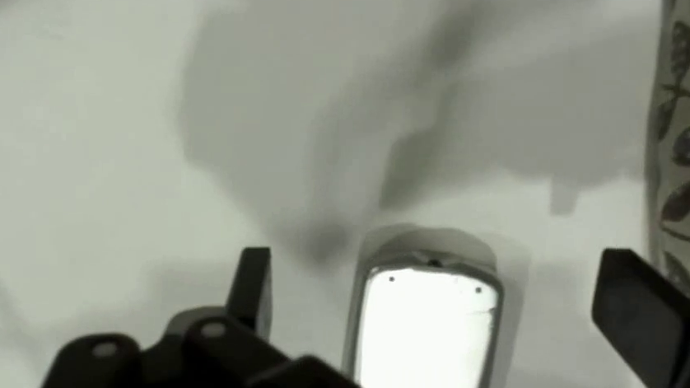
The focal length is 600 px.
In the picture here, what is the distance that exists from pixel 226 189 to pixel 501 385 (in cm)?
11.8

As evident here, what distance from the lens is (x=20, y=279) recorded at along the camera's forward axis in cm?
20.9

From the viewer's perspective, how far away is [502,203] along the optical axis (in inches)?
8.07

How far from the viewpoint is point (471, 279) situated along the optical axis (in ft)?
0.627

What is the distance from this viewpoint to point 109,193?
20.3 centimetres

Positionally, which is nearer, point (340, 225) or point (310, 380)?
point (310, 380)

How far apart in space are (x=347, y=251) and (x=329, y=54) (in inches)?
2.60

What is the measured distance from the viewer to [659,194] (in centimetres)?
19.7

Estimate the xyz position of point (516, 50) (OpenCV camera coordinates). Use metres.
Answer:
(0.055, -0.046, 0.200)

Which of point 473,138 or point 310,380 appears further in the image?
point 473,138

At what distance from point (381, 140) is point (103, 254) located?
0.104 m

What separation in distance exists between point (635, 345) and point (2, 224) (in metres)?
0.198

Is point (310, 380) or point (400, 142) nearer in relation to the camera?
point (310, 380)

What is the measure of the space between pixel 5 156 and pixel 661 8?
8.74 inches

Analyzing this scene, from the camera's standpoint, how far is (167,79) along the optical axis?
0.199 metres

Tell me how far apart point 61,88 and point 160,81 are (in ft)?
0.111

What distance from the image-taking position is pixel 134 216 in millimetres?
205

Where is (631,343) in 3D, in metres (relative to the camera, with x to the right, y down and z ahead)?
(0.067, 0.035, 0.144)

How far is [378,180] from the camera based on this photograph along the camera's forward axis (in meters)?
0.204

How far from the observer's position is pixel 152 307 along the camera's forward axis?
8.27 inches

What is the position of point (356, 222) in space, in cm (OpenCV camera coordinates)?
(0.4, 1.0, 20.5)
